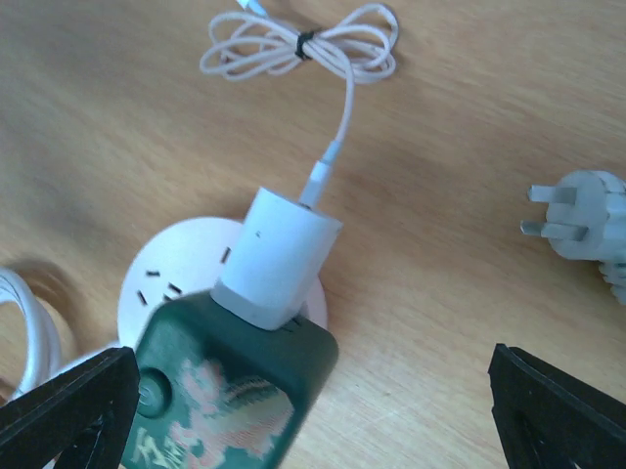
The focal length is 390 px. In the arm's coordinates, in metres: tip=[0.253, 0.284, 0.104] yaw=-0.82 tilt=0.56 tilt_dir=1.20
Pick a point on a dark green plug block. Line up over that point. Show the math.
Dark green plug block: at (229, 388)
Where the gripper would land: (365, 310)
Offset right in the picture ≈ -0.027 m
Offset up in the picture ≈ -0.011 m
Picture right, in the arm's axes = (cos(yaw), sin(yaw)) = (cos(-0.82), sin(-0.82)) = (0.682, -0.731)
Picture up, in the arm's axes = (-sin(yaw), cos(yaw)) = (0.731, 0.682)
Move = offset right × picture right + offset up × picture up = -0.027 × (0.682, -0.731) + (-0.011) × (0.731, 0.682) = (-0.026, 0.012) m
Goal = tip + move = (0.253, 0.284) + (-0.026, 0.012) = (0.227, 0.296) m
Length of the move = √((-0.026)² + 0.012²) = 0.029 m
Already lined up (within 0.02 m)? 0.029 ≥ 0.02, so no
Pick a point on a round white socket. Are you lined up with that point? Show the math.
Round white socket: at (181, 263)
Where the gripper would land: (365, 310)
Offset right in the picture ≈ -0.082 m
Offset up in the picture ≈ 0.023 m
Picture right, in the arm's axes = (cos(yaw), sin(yaw)) = (cos(-0.82), sin(-0.82)) = (0.682, -0.731)
Picture up, in the arm's axes = (-sin(yaw), cos(yaw)) = (0.731, 0.682)
Move = offset right × picture right + offset up × picture up = -0.082 × (0.682, -0.731) + 0.023 × (0.731, 0.682) = (-0.039, 0.076) m
Goal = tip + move = (0.253, 0.284) + (-0.039, 0.076) = (0.214, 0.360) m
Length of the move = √((-0.039)² + 0.076²) = 0.085 m
Lined up (within 0.02 m)? 0.085 ≥ 0.02, so no
